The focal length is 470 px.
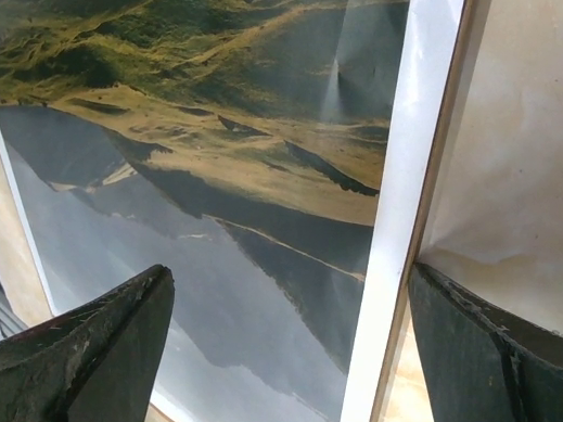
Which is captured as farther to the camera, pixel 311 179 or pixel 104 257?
pixel 104 257

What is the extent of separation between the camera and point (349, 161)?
0.143 m

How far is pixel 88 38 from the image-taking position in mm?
207

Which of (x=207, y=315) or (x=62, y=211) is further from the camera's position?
(x=62, y=211)

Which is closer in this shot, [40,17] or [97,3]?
[97,3]

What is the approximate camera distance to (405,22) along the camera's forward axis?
11.4 cm

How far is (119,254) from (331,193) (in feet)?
0.561

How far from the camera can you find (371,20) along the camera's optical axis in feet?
0.390

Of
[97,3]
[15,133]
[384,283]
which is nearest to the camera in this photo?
[384,283]

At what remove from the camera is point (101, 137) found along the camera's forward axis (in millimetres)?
235

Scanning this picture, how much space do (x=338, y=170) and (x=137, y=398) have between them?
85 millimetres

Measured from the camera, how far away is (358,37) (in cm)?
12.3

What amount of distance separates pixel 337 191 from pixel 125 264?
174mm

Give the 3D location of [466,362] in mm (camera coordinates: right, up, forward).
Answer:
(39, -32, 97)

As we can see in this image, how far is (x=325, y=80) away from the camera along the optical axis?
13.7 cm

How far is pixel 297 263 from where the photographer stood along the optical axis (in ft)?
0.587

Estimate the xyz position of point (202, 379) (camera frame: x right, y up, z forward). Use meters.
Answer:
(-0.046, -0.099, 0.278)

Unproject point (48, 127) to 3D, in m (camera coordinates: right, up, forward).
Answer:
(-0.132, 0.047, 0.270)

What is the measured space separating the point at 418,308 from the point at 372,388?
61 mm

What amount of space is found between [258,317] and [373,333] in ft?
0.204

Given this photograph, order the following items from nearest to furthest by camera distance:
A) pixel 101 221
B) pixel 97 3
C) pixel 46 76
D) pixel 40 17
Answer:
pixel 97 3 → pixel 40 17 → pixel 46 76 → pixel 101 221

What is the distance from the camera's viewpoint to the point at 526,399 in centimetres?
7.2

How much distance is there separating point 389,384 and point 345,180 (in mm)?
85
